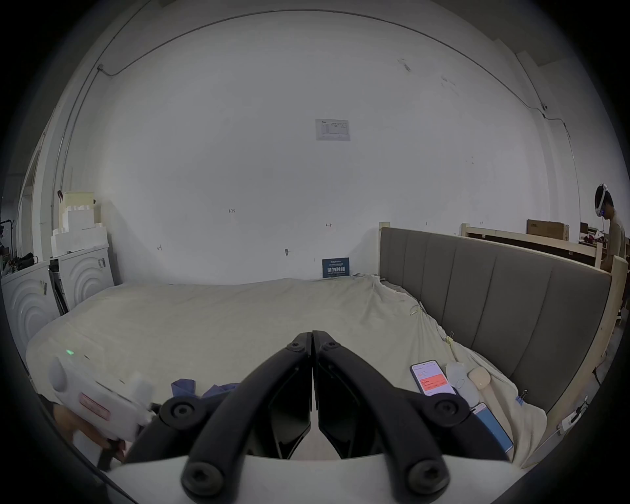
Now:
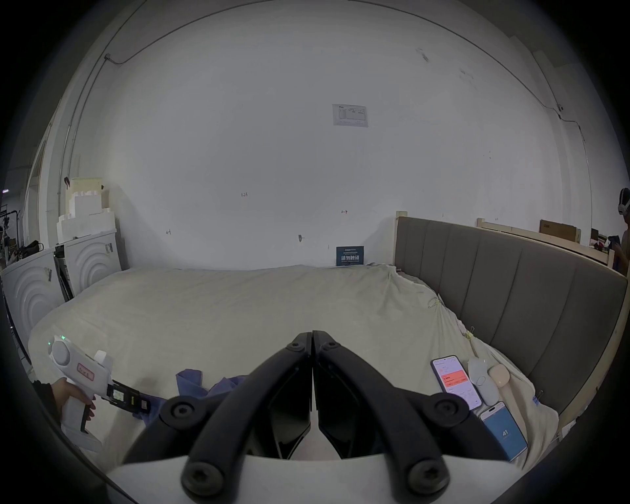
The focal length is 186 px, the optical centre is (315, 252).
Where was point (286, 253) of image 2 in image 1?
[274, 266]
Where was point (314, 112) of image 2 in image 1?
[297, 128]
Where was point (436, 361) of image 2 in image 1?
[415, 366]
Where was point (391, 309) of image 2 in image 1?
[373, 318]
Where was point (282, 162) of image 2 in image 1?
[267, 179]
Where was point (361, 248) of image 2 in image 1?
[347, 259]
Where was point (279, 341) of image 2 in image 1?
[266, 351]
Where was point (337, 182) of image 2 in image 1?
[320, 196]
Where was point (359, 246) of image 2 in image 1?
[344, 258]
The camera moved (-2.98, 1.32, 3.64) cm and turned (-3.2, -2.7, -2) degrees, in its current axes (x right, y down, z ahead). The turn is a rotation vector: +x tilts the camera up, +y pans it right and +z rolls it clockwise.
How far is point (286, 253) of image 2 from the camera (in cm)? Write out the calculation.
In image 1: (274, 266)
Lens distortion: small
Corrected for the turn = (274, 266) rotated by (3.2, 2.7, 2) degrees = (283, 254)
Parallax in x = 283 - 286 = -3 px, too small to triangulate
Depth by eye ~ 114.7 cm
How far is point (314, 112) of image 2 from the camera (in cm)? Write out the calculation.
In image 1: (297, 128)
Lens distortion: too large to triangulate
Depth by eye ~ 94.5 cm
